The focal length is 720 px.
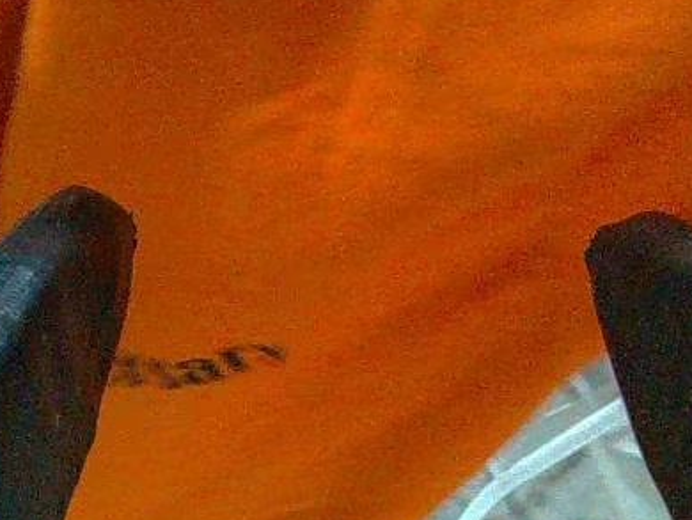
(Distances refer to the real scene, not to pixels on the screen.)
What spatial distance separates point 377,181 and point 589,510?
95.0 cm

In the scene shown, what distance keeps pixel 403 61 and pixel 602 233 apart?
46mm

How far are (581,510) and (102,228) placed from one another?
0.994m

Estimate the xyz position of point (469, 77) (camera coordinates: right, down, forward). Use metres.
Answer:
(0.021, -0.032, 0.125)

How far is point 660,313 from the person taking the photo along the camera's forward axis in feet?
0.280

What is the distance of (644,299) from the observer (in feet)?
0.293

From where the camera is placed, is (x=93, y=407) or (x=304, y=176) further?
(x=304, y=176)

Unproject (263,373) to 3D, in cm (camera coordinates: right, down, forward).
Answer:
(-2.0, 2.7, 17.1)

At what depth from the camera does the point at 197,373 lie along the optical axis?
0.537 feet

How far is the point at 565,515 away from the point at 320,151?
931mm

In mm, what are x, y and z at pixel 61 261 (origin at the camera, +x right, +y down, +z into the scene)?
(-30, 0, 73)

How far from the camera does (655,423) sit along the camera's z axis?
0.088m

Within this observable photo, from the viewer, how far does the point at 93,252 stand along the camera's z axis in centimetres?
8.1

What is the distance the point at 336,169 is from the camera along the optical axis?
0.135m

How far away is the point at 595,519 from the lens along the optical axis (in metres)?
0.964

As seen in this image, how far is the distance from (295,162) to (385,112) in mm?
19

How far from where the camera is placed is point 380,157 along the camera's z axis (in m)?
0.134

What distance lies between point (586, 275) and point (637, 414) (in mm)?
39

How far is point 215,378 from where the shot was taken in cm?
16.7

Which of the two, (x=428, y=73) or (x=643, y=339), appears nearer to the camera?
(x=643, y=339)

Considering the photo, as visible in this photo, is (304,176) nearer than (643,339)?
No
